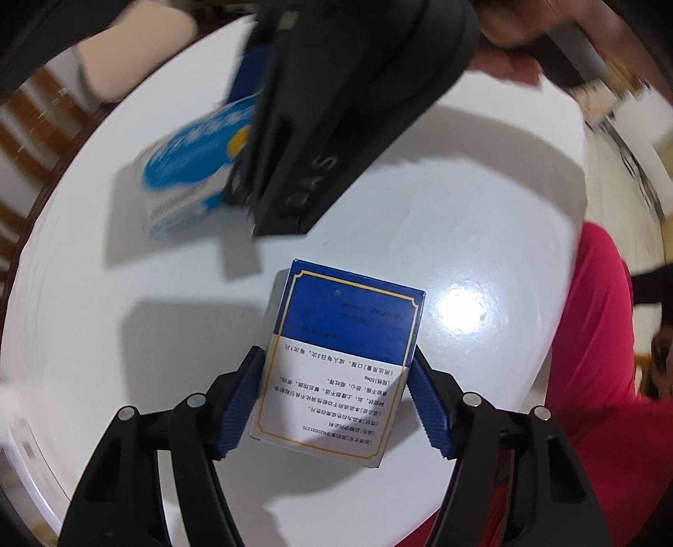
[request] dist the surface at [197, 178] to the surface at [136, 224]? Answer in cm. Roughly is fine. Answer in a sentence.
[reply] The 3D distance between the surface at [197, 178] and the surface at [136, 224] comes to 9 centimeters.
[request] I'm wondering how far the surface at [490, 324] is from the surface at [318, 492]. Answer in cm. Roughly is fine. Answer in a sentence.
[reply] The distance from the surface at [318, 492] to the surface at [490, 324] is 15 centimeters.
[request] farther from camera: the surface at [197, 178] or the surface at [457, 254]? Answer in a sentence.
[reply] Ranking the surface at [197, 178] and the surface at [457, 254] by depth, the farther comes out as the surface at [457, 254].
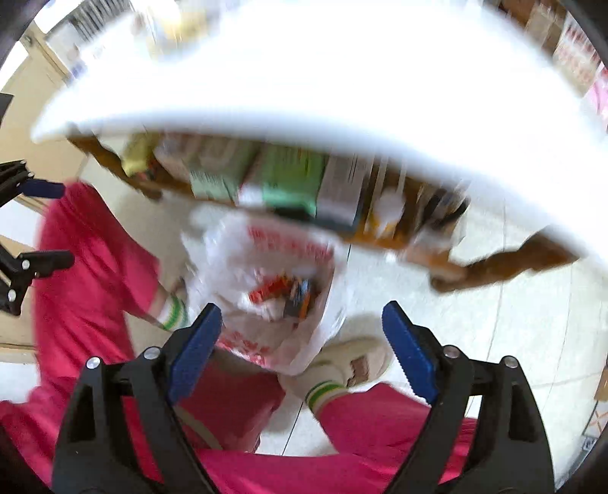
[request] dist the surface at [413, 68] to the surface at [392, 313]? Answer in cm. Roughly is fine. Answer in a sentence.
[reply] The 3D distance between the surface at [413, 68] and the surface at [392, 313] comes to 11 centimeters.
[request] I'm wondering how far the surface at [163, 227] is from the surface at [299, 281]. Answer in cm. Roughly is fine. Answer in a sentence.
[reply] The distance from the surface at [299, 281] to the surface at [163, 227] is 48 centimeters.
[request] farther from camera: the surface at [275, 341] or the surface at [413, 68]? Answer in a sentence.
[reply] Ranking the surface at [275, 341] and the surface at [413, 68] by depth, the farther comes out as the surface at [275, 341].
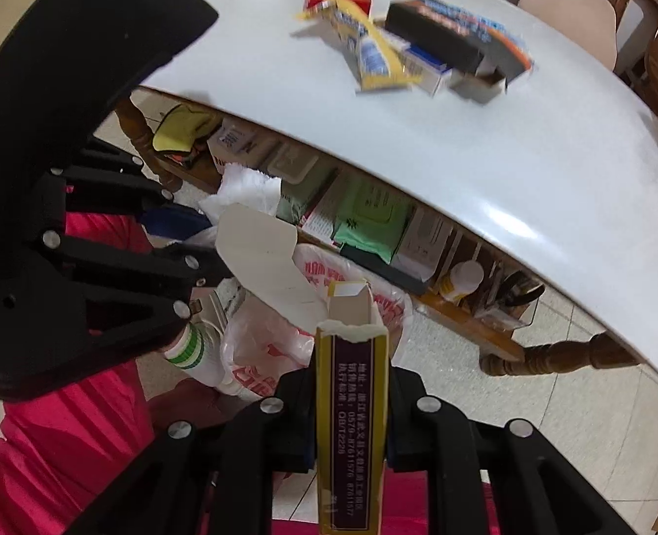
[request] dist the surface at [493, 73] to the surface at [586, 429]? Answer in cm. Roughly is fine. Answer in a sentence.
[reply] The 3D distance between the surface at [493, 73] and the surface at [586, 429] comes to 98 centimeters.
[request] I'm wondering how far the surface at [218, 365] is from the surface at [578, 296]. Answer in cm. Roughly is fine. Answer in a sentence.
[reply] The distance from the surface at [578, 296] to the surface at [218, 365] is 54 centimeters.
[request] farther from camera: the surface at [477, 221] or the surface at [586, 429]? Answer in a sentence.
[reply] Ranking the surface at [477, 221] and the surface at [586, 429] by depth, the farther comes out as the surface at [586, 429].
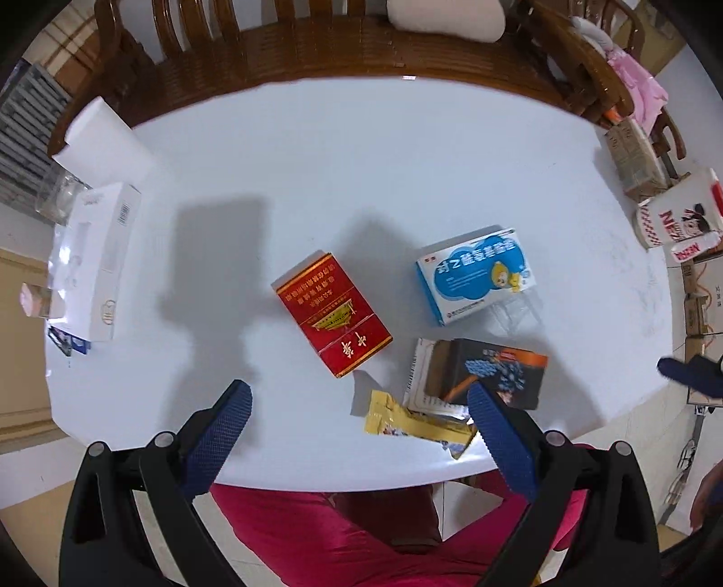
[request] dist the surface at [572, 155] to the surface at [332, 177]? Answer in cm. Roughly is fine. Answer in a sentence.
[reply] The 3D distance between the surface at [572, 155] and the surface at [332, 177] comes to 35 centimeters.
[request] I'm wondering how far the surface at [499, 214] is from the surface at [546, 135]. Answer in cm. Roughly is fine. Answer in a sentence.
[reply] The distance from the surface at [546, 135] to the surface at [499, 214] is 19 centimeters.
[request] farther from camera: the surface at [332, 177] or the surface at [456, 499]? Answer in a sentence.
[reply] Ranking the surface at [332, 177] and the surface at [456, 499] by depth, the farther comes out as the surface at [456, 499].
